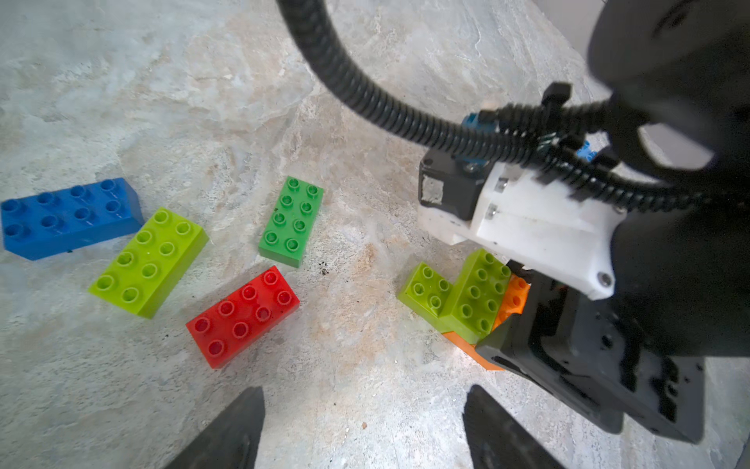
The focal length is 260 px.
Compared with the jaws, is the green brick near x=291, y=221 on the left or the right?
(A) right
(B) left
(B) left
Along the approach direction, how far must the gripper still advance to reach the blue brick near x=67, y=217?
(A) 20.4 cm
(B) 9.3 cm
(B) 9.3 cm
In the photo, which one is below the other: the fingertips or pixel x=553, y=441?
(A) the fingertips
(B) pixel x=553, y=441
(B) pixel x=553, y=441
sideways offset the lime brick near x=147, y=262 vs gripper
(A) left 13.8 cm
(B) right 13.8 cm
(A) left 13.8 cm
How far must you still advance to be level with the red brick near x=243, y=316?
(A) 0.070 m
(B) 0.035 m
(A) 0.070 m
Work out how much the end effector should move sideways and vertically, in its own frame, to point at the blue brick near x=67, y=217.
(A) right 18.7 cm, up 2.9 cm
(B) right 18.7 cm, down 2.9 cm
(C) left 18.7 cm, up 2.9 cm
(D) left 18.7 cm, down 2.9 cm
(C) left 18.7 cm, up 2.9 cm
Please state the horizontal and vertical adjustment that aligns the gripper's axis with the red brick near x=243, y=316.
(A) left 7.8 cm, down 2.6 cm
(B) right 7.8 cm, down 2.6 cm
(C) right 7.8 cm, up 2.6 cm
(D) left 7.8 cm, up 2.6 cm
(A) left 7.8 cm, down 2.6 cm
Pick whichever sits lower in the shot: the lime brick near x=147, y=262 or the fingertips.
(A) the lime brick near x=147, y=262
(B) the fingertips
(B) the fingertips
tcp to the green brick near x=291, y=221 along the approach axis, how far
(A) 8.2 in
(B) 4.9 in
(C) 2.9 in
(B) 4.9 in
